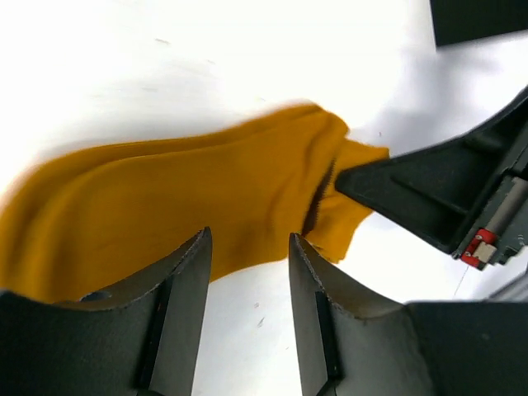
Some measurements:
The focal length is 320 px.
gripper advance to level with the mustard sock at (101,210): 0.3 inches
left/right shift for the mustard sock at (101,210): left by 2.7 inches
